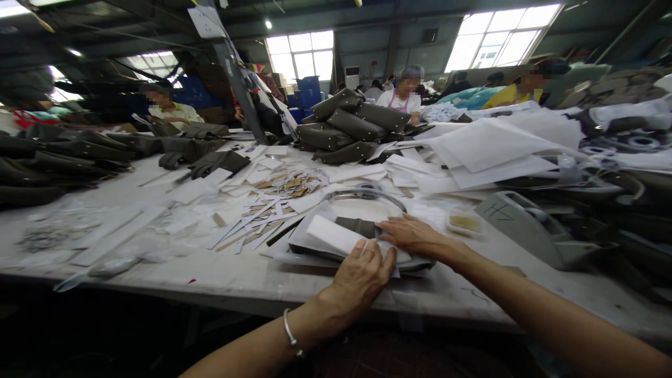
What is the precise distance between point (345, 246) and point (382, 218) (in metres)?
0.183

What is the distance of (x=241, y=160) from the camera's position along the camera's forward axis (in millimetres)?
778

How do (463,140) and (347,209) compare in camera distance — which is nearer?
(347,209)

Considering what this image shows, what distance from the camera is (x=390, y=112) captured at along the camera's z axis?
757 millimetres

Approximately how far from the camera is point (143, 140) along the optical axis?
1.144m

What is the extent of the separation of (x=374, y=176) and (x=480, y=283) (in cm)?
48.5

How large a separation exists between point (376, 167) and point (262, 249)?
55.2 centimetres

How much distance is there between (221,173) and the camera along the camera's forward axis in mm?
703

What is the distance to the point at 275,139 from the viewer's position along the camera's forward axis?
3.302 ft

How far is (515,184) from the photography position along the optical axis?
18.55 inches

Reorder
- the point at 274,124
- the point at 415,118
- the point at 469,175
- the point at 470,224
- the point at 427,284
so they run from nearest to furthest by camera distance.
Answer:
the point at 427,284, the point at 470,224, the point at 469,175, the point at 274,124, the point at 415,118

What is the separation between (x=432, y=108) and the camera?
137.8 centimetres

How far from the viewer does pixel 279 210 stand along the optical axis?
535mm

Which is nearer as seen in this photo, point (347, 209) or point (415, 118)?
point (347, 209)

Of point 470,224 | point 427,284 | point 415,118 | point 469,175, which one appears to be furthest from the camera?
point 415,118

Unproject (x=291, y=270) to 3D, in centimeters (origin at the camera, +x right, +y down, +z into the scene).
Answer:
(-9.1, 26.5, 36.8)

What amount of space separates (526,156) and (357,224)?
1.752ft

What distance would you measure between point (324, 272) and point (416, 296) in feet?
0.614

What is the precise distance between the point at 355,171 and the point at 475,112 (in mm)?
905

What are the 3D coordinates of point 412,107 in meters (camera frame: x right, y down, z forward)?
(0.726, -0.888, 1.434)

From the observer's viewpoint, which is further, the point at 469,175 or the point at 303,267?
the point at 469,175

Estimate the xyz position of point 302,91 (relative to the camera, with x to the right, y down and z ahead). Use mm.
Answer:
(-701, -2970, 3968)

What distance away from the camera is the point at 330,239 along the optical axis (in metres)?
0.322
